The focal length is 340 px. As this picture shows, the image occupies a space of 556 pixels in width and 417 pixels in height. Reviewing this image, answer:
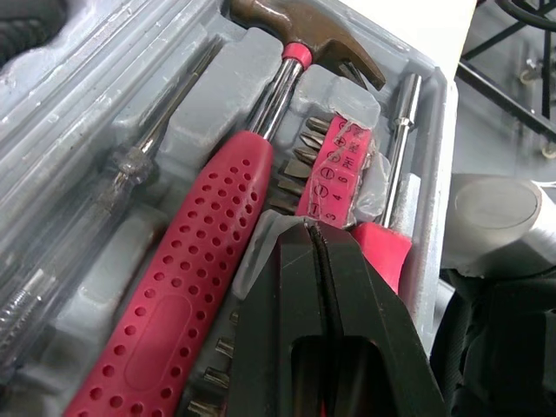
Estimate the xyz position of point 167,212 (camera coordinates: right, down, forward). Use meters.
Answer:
(-0.034, 0.002, 0.105)

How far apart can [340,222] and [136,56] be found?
0.282 feet

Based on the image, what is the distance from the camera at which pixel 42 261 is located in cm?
8.3

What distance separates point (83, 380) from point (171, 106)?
3.21 inches

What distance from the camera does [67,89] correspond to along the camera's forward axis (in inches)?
3.72

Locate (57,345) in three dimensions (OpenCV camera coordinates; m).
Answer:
(-0.053, 0.033, 0.081)

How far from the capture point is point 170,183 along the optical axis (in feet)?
0.354

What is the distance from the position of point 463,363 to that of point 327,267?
0.635ft

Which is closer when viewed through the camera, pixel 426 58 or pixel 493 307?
pixel 426 58

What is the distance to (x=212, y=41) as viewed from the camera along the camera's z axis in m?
0.127

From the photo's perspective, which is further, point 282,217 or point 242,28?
point 242,28

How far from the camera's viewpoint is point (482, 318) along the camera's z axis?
21.4 centimetres

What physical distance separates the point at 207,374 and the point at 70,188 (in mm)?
61

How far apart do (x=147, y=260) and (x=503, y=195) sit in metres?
0.248

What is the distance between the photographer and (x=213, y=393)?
0.089m

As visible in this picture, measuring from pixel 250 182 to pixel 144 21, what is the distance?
0.223 feet

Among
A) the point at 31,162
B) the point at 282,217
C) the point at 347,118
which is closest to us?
the point at 31,162

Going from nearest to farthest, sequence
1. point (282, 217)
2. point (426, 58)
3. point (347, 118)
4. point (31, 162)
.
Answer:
point (31, 162), point (282, 217), point (347, 118), point (426, 58)

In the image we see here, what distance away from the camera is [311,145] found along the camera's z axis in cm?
12.5

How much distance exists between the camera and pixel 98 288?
0.086m

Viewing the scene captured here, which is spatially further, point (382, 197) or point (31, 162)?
point (382, 197)

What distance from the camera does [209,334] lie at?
0.094 meters

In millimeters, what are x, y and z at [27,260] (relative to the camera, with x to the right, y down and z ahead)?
(-60, 13, 81)
